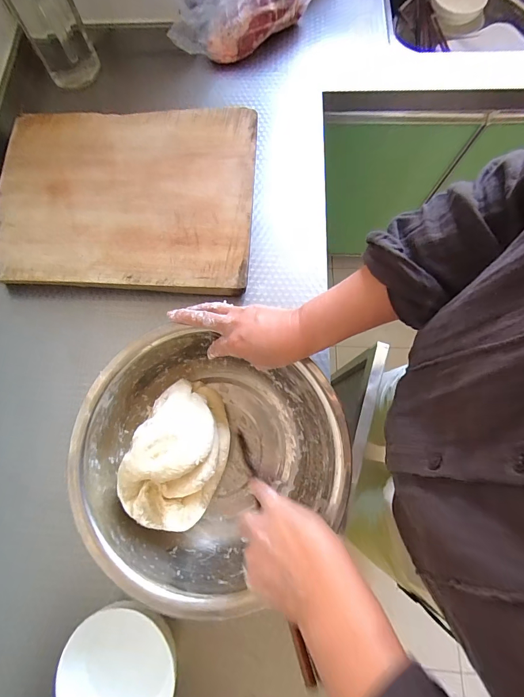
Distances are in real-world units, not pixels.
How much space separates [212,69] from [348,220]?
0.87 m

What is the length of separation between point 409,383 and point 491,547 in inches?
5.17

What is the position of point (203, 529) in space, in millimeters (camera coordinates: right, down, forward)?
(-72, 214, 427)

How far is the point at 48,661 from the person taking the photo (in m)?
0.46

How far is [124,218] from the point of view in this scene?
491 mm

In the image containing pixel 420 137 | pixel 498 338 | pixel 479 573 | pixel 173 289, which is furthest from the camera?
pixel 420 137

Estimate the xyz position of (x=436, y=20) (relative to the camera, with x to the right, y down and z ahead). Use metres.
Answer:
(0.397, -0.757, 0.791)

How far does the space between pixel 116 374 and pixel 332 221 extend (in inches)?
46.49

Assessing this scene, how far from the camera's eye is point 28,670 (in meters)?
0.44

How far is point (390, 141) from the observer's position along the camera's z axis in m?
1.02

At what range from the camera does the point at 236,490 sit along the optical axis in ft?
1.46

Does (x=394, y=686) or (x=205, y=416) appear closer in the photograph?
(x=394, y=686)

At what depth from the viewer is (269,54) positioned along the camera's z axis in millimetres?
620

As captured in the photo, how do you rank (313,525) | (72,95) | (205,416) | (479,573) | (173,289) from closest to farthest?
(479,573)
(313,525)
(205,416)
(173,289)
(72,95)

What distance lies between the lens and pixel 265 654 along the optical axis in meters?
0.41

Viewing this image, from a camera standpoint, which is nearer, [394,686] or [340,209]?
[394,686]

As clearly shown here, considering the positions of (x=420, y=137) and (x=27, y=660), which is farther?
(x=420, y=137)

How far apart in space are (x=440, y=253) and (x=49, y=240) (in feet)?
1.61

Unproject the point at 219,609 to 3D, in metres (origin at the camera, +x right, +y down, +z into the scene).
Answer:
(-0.043, 0.244, 0.345)

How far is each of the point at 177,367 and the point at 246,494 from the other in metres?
0.18

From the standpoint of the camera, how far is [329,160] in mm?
1065

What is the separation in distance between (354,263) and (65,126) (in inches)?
40.62

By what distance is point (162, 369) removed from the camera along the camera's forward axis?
17.56 inches
